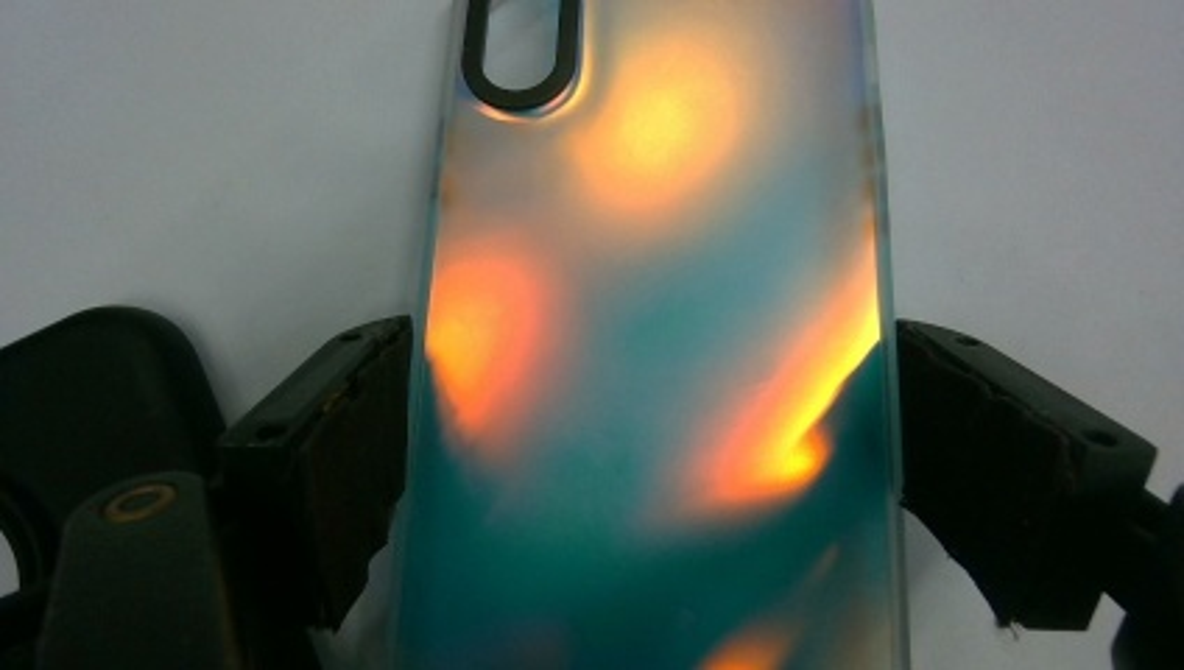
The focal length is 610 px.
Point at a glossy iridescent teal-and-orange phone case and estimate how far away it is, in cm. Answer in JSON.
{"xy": [657, 364], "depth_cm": 8.5}
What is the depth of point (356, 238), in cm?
10.8
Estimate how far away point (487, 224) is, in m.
0.092
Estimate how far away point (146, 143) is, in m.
0.111
